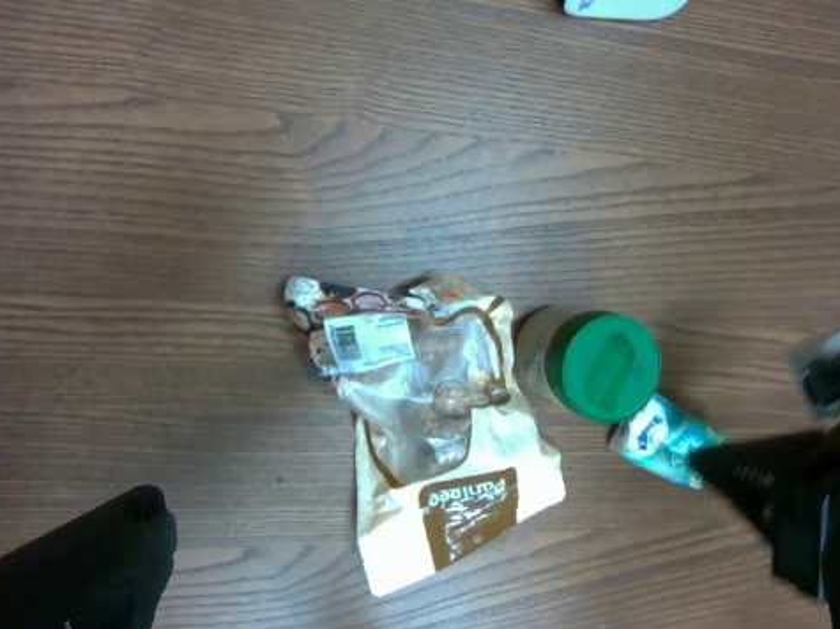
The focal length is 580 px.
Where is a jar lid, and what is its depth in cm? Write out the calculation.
Pixel: (602, 354)
Opposite edges: (548, 347), (656, 383)
Apparent size = √((656 − 548)² + (383 − 347)²) = 114 px
Physical size ≈ 6.9 cm
Depth = focal length × physical size / apparent size = 580 × 6.9 / 114 = 35.1 cm
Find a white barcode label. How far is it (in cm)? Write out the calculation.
Pixel: (366, 336)
Opposite edges: (332, 348), (410, 333)
Apparent size = √((410 − 332)² + (348 − 333)²) = 79 px
Physical size ≈ 4.8 cm
Depth = focal length × physical size / apparent size = 580 × 4.8 / 79 = 35.2 cm
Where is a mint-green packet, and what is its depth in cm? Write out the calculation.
Pixel: (662, 433)
Opposite edges: (651, 471), (685, 414)
Apparent size = √((685 − 651)² + (471 − 414)²) = 66 px
Physical size ≈ 4.9 cm
Depth = focal length × physical size / apparent size = 580 × 4.9 / 66 = 43.1 cm
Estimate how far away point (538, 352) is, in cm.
38.8
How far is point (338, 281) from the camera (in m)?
0.381
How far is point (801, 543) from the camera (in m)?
0.301
